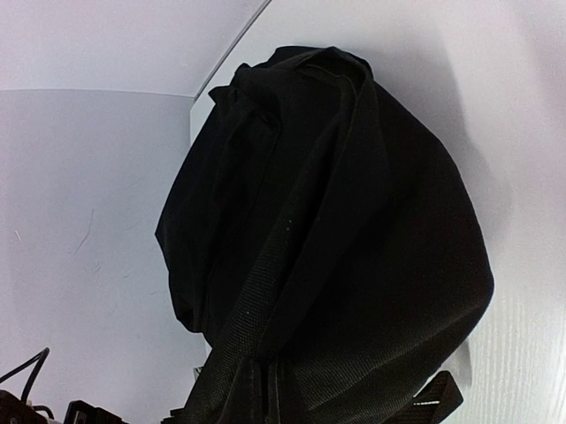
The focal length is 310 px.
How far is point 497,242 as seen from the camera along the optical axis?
163 mm

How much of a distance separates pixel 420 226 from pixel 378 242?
0.083ft

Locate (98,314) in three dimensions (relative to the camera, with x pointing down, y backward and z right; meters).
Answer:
(0.243, -0.613, -0.423)

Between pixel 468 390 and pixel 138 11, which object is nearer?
pixel 468 390

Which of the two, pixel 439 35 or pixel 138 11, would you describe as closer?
pixel 439 35

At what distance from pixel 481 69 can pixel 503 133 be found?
0.160 ft

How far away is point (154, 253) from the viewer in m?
0.71

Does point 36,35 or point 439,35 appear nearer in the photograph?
point 439,35

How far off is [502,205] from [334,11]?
263 mm

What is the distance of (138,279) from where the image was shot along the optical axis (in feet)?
2.23

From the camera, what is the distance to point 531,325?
138mm

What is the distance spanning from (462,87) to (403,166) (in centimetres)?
8.8

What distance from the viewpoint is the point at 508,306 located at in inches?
6.02

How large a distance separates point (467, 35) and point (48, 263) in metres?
0.82

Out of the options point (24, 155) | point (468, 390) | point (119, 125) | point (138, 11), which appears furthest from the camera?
point (119, 125)

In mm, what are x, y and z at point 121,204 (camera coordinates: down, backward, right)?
(-20, -683, -380)

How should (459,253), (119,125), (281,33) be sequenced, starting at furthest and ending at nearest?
(119,125)
(281,33)
(459,253)

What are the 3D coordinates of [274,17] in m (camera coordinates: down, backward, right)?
(-0.290, -0.389, -0.003)

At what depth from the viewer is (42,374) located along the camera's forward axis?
506 millimetres

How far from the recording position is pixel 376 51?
0.24m

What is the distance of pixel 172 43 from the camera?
0.55 metres

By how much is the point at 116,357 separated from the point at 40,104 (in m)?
0.67

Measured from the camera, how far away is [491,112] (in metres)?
0.16
